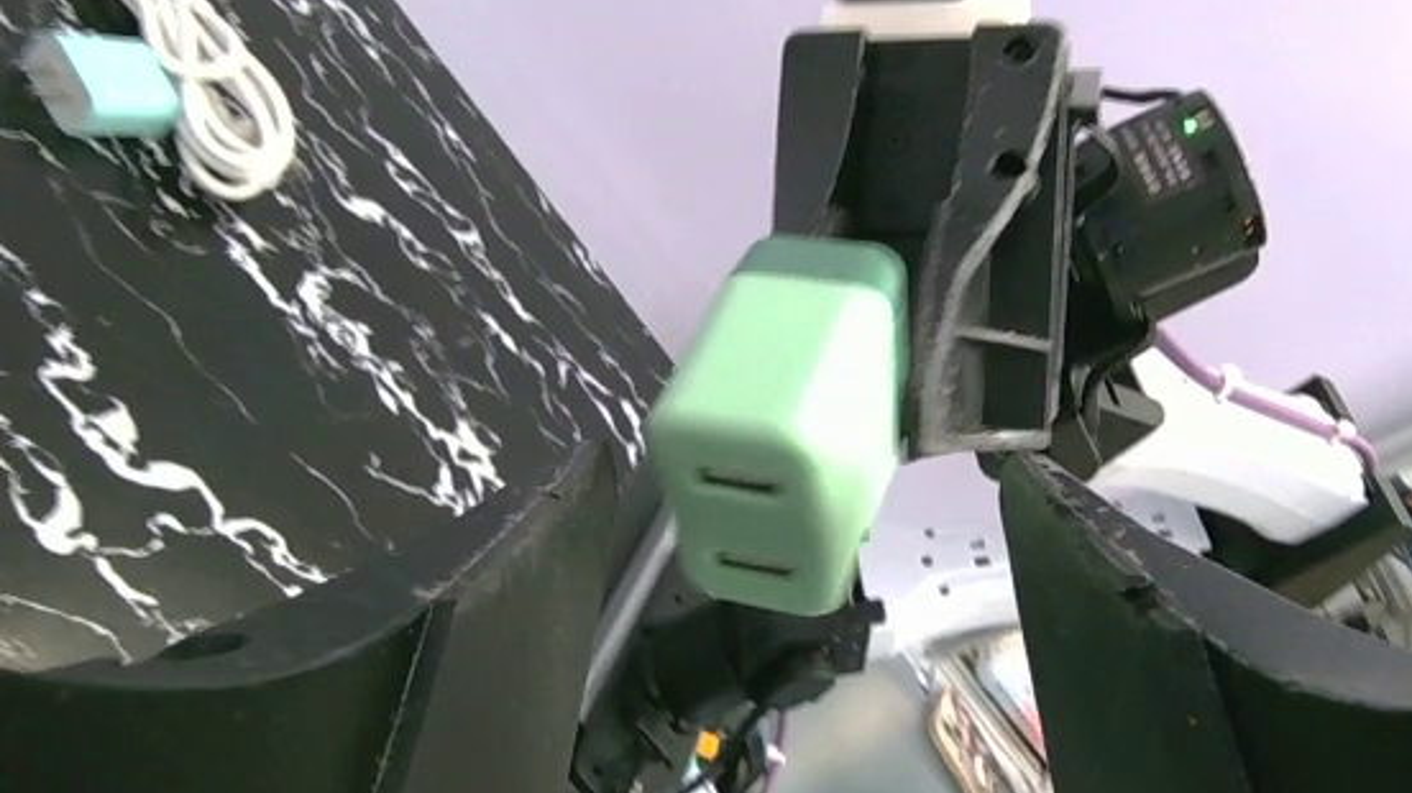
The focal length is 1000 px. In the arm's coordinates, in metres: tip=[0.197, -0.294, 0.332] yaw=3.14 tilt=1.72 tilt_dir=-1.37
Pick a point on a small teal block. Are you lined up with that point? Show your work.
Small teal block: at (75, 83)
Going straight down, the gripper lands at: (809, 481)
Gap right in the image ≈ -0.155 m
Gap up in the image ≈ 0.307 m
Image right, in the arm's axes = (cos(yaw), sin(yaw)) = (cos(3.14), sin(3.14)) = (-1.000, 0.002)
Image up, in the arm's axes = (-sin(yaw), cos(yaw)) = (-0.002, -1.000)
Move = gap right * image right + gap up * image up = -0.155 * (-1.000, 0.002) + 0.307 * (-0.002, -1.000) = (0.154, -0.307) m
Target = tip + move = (0.197, -0.294) + (0.154, -0.307) = (0.351, -0.601) m
Length of the move = sqrt(0.154^2 + (-0.307)^2) = 0.343 m
Lined up (within 0.02 m)? 0.343 >= 0.02, so no
